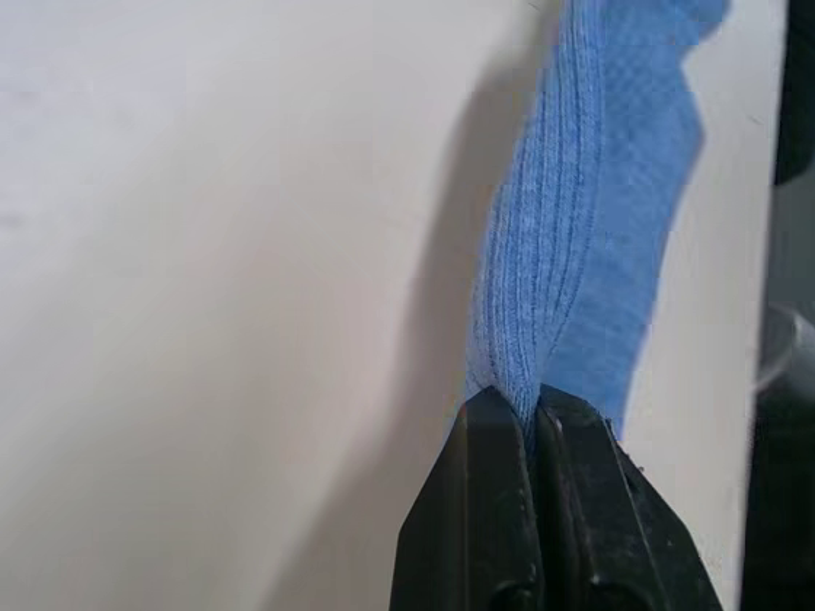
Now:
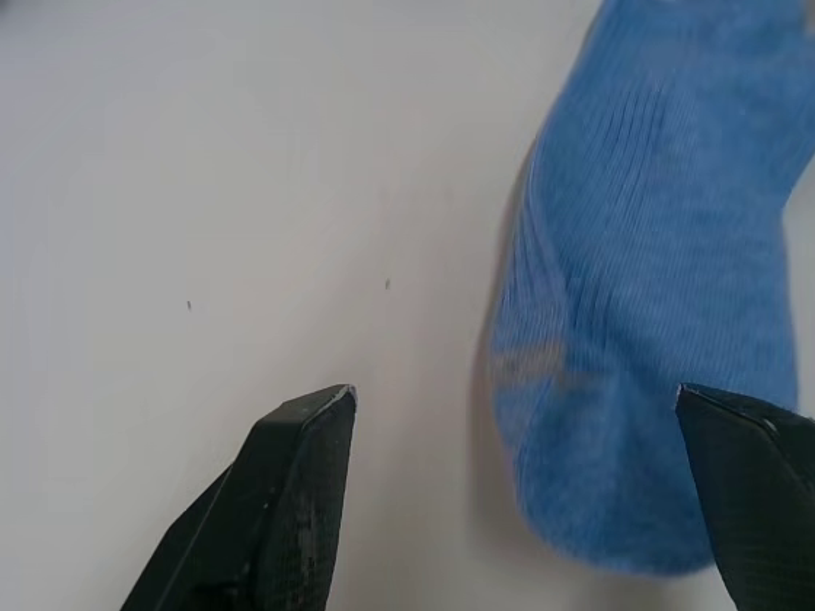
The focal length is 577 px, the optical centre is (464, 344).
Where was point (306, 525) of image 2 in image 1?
on the gripper
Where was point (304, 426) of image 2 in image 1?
on the gripper
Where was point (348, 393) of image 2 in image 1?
on the gripper
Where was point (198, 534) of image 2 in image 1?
on the gripper
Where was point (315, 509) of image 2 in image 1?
on the gripper
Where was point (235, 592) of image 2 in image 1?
on the gripper
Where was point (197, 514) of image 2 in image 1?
on the gripper
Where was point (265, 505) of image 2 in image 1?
on the gripper
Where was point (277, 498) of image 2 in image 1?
on the gripper
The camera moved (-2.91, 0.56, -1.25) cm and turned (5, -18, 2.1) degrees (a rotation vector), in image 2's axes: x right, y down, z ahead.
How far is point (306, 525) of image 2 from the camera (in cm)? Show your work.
Match in image 1: it moves with the camera, so can't triangulate
Depth by eye ≈ 7.3 cm
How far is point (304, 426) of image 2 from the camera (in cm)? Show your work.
Match in image 1: it moves with the camera, so can't triangulate
Depth by eye ≈ 7.7 cm
